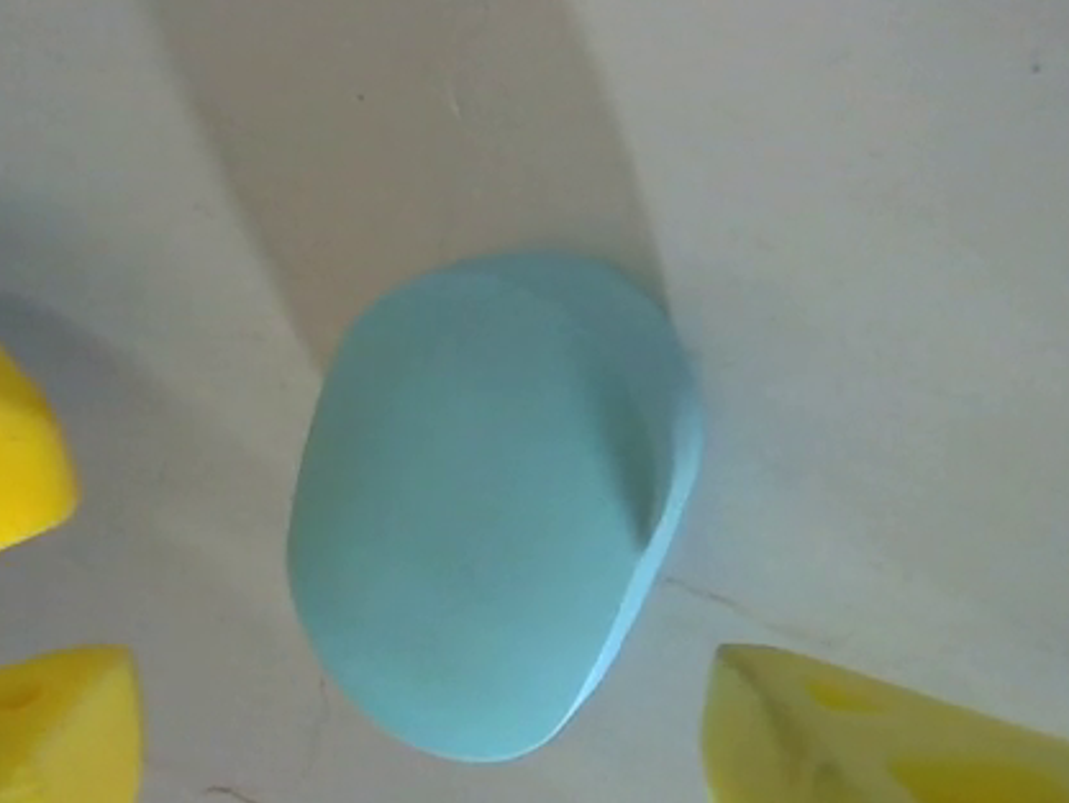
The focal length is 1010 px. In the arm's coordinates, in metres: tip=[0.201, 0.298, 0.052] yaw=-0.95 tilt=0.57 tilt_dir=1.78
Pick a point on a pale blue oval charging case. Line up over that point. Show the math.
Pale blue oval charging case: pixel (503, 445)
Spot straight below the gripper: (500, 620)
Offset right in the picture ≈ 0.000 m
Offset up in the picture ≈ 0.019 m
Picture right, in the arm's axes = (cos(yaw), sin(yaw)) = (cos(-0.95), sin(-0.95)) = (0.582, -0.813)
Picture up, in the arm's axes = (-sin(yaw), cos(yaw)) = (0.813, 0.582)
Move = offset right × picture right + offset up × picture up = 0.000 × (0.582, -0.813) + 0.019 × (0.813, 0.582) = (0.015, 0.011) m
Target = tip + move = (0.201, 0.298) + (0.015, 0.011) = (0.216, 0.309) m
Distance to move = √(0.015² + 0.011²) = 0.019 m
Already lined up (within 0.02 m)? 0.019 < 0.02, so yes
